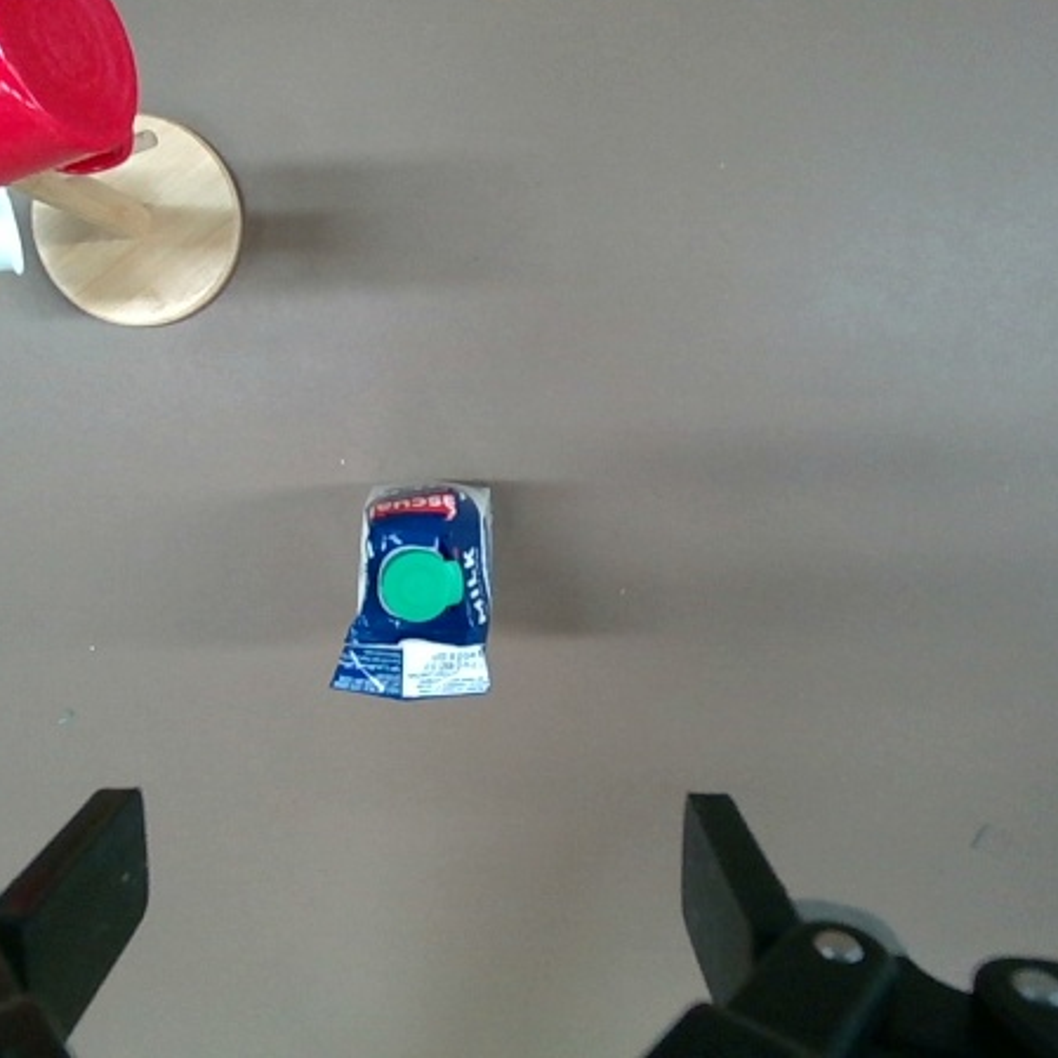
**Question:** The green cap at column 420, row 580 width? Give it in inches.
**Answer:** 1.4 inches

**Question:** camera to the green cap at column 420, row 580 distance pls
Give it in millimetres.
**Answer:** 393 millimetres

